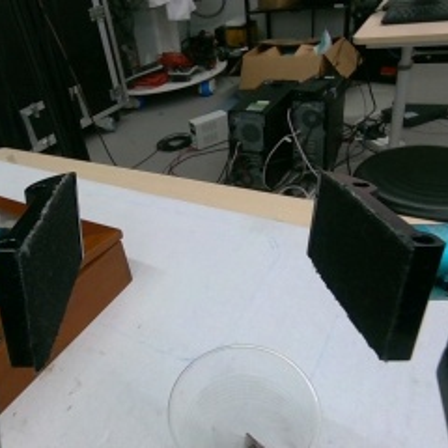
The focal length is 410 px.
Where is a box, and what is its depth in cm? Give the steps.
Position in the image: (284, 60)
Edge pixels: (242, 66), (357, 53)
Apparent span = sqrt((357 - 242)^2 + (66 - 53)^2) = 116 px
True span ≈ 69.2 cm
Depth = focal length * true span / apparent span = 410 * 69.2 / 116 = 244.6 cm
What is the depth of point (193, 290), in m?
0.39
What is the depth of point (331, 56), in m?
2.34
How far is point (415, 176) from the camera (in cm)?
87.3
